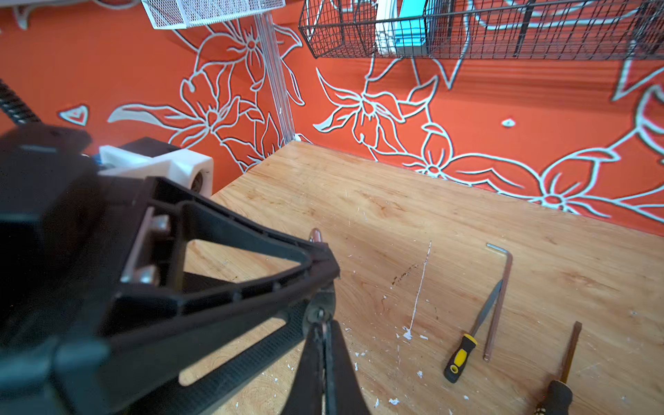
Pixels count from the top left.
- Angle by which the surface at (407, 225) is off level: 0 degrees
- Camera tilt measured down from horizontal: 41 degrees
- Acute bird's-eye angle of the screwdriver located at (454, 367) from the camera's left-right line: 43 degrees
